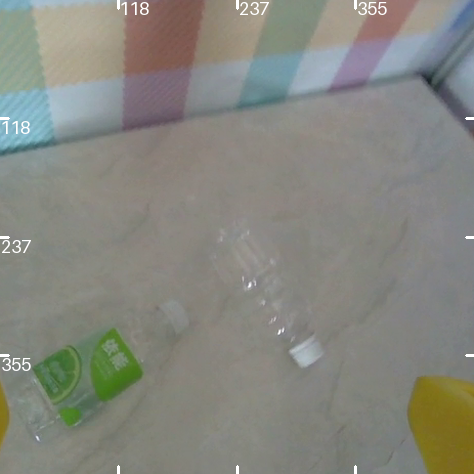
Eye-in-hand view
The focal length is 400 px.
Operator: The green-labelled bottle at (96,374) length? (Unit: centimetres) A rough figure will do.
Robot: approx. 17 centimeters
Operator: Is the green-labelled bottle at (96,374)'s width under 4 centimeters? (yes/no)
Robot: no
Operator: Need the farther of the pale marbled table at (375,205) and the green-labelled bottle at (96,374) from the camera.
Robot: the pale marbled table
